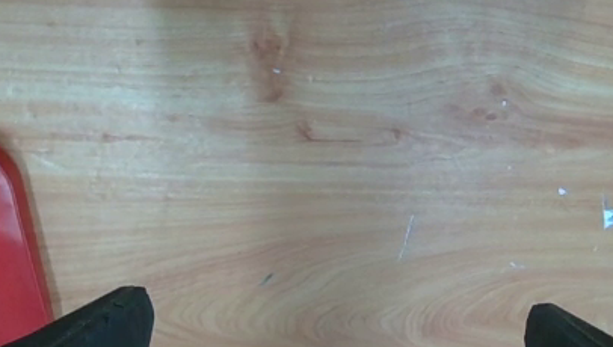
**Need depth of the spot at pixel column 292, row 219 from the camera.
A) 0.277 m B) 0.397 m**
A

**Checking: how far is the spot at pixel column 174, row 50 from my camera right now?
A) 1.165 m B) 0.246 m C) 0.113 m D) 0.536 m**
B

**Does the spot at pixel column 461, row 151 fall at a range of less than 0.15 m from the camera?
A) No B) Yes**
A

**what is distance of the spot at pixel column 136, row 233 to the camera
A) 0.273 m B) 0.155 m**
A

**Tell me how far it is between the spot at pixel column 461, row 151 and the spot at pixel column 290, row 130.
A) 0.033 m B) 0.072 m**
B

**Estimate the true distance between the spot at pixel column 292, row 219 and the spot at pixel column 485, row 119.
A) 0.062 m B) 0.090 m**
B

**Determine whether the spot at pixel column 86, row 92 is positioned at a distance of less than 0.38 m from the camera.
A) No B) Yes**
B

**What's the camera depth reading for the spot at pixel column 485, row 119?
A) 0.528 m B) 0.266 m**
B

